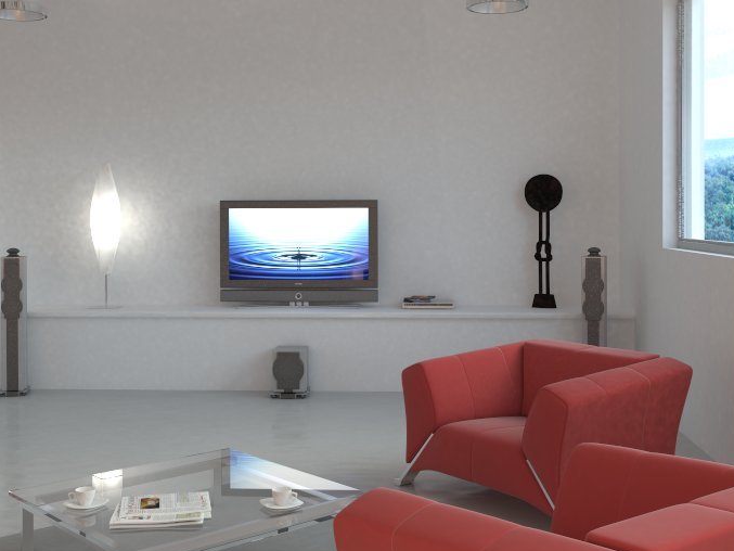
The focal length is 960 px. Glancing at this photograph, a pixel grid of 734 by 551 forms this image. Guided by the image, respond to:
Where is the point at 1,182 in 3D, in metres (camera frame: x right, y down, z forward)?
(-3.28, -0.83, 8.58)

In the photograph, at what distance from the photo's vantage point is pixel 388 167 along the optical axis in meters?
8.38

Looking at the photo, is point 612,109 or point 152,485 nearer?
point 152,485

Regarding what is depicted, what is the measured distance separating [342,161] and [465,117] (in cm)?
114

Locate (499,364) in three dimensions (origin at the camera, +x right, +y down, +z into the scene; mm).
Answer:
(717, 483, 5249)

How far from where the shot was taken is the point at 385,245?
8.42m

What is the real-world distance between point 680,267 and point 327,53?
12.0 ft

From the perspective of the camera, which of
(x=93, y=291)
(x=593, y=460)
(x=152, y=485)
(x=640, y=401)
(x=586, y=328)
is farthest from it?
(x=93, y=291)

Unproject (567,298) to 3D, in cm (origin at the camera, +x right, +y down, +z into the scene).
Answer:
(174, 20, 837)

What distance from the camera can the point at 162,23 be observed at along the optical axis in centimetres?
841

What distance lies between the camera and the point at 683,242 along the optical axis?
6646mm

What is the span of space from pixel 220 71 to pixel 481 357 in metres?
4.35

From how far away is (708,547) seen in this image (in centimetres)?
218

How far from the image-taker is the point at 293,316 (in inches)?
309

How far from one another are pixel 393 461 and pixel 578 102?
401cm

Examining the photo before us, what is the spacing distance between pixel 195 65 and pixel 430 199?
239 centimetres

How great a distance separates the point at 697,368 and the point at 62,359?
5.01 metres

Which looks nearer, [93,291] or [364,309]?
[364,309]

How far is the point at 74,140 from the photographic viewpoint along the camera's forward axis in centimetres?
852

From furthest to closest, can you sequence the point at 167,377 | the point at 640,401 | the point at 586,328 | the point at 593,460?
1. the point at 167,377
2. the point at 586,328
3. the point at 640,401
4. the point at 593,460

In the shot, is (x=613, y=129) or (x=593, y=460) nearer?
(x=593, y=460)

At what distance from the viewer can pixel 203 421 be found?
6790 mm

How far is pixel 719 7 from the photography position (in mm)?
5860
